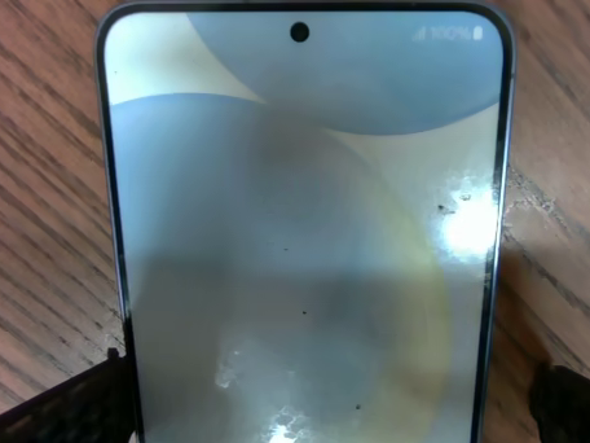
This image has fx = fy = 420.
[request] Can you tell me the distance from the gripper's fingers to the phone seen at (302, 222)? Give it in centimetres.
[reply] Close to 4 cm.
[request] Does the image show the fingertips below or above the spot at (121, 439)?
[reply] The fingertips appear above the spot at (121, 439) in the image.
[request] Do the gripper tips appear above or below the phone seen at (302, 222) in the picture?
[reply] In the picture, the gripper tips are below the phone seen at (302, 222).
